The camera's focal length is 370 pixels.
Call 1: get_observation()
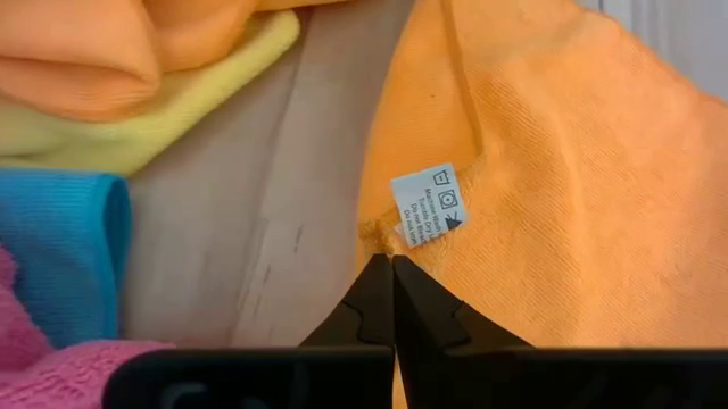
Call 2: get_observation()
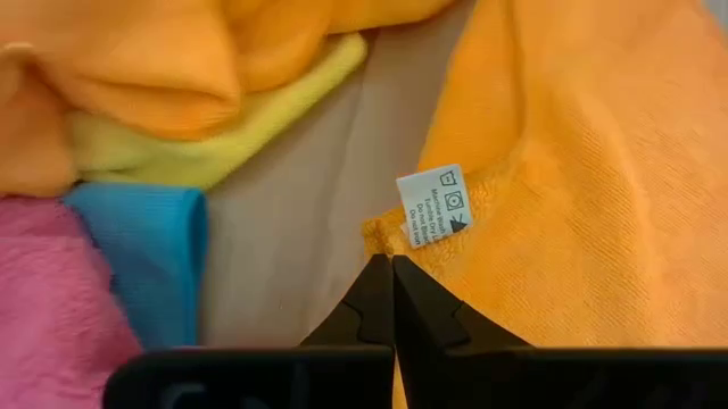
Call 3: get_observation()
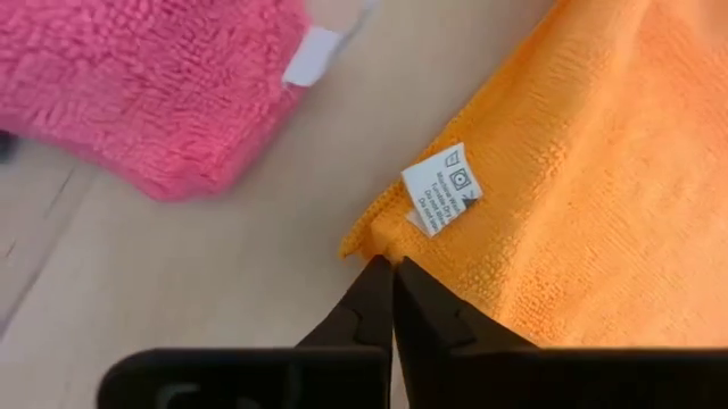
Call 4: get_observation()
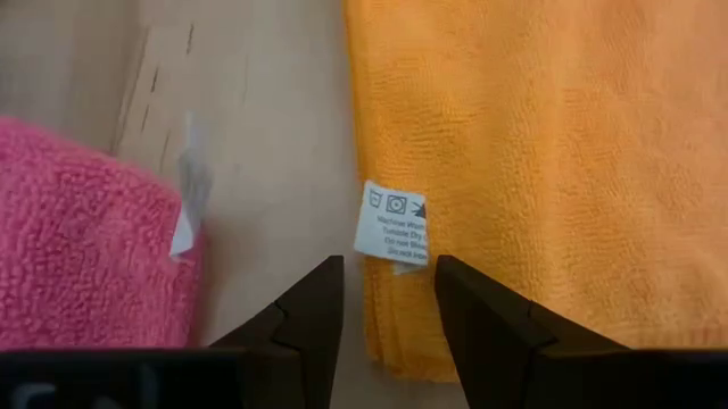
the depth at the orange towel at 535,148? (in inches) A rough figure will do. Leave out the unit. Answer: 5
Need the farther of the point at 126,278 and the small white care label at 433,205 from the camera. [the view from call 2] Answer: point at 126,278
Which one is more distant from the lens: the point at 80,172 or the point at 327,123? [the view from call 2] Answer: point at 327,123
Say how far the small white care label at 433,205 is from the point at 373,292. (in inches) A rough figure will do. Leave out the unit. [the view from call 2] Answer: 2
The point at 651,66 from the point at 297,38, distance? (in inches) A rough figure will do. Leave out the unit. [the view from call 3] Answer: 5
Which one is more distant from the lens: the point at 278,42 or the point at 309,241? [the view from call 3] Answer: point at 309,241
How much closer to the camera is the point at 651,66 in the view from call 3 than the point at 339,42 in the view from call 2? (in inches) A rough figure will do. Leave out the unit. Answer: 3
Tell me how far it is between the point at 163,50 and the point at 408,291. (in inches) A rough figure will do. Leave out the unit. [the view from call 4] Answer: 5
